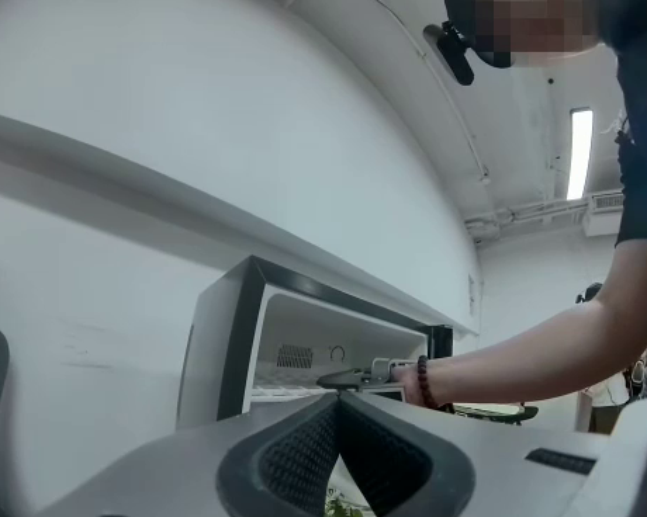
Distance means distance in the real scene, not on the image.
> How far off is the point at x=370, y=294 from the point at x=464, y=278? Round it. Tell me briefly.
Best guess: 70 inches.
> What is the depth value of the point at x=258, y=292? Round it. Tell me briefly.
Depth: 7 inches.
> Compute the depth of the point at x=166, y=176 in camera coordinates. Round it. Tell me briefly.
The depth is 20 inches.
> which one closer to camera, the point at x=199, y=118 or the point at x=383, y=357? Tell me briefly.
The point at x=383, y=357 is closest.
> Measure the point at x=258, y=292 to the point at x=432, y=262, straight line. Round it. Tell me briefly.
I get 67 inches.
> Where along the depth axis is the point at x=370, y=294, counting from the camera? Round it. Tell me briefly.
Maybe 47 inches.
